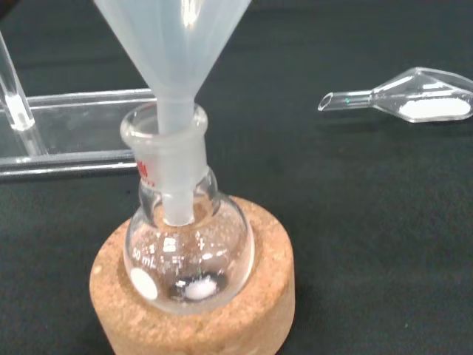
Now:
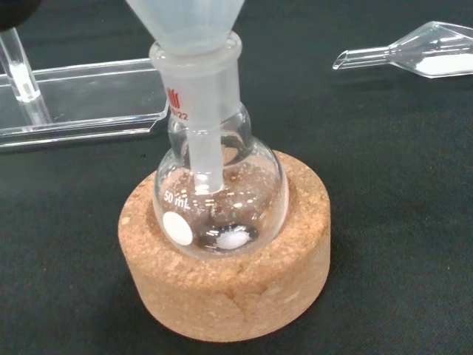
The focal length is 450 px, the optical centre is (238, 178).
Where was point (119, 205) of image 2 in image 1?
[98, 245]
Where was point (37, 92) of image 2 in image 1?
[31, 120]
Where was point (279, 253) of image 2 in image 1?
[238, 312]
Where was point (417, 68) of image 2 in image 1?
[400, 111]
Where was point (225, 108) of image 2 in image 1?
[192, 174]
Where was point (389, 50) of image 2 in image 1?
[373, 94]
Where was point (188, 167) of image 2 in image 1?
[157, 226]
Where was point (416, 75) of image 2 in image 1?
[399, 118]
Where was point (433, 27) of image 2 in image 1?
[415, 74]
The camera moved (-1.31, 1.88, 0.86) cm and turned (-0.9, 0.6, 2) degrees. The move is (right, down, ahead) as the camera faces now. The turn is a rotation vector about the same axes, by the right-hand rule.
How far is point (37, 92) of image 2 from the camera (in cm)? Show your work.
Match in image 1: (31, 120)
Lens distortion: small
Corrected for the turn = (31, 120) rotated by (0.9, -0.6, -2) degrees = (23, 120)
Disparity in y = 120 - 92 = 28 px
Pixels from centre = 120 - 178 = -58 px
Depth = (focal length * move down - pixels from centre * move ahead) / disparity = (450 * 1.88 - (-58) * 0.86) / 28 = (846 - (-49.88)) / 28 = 895.88 / 28 = 32.0 cm
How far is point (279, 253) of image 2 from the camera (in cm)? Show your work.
Match in image 1: (238, 312)
Lens distortion: small
Corrected for the turn = (238, 312) rotated by (0.9, -0.6, -2) degrees = (238, 304)
Disparity in y = 304 - 253 = 51 px
Pixels from centre = 304 - 178 = 126 px
Depth = (focal length * move down - pixels from centre * move ahead) / disparity = (450 * 1.88 - 126 * 0.86) / 51 = (846 - 108.36) / 51 = 737.64 / 51 = 14.5 cm
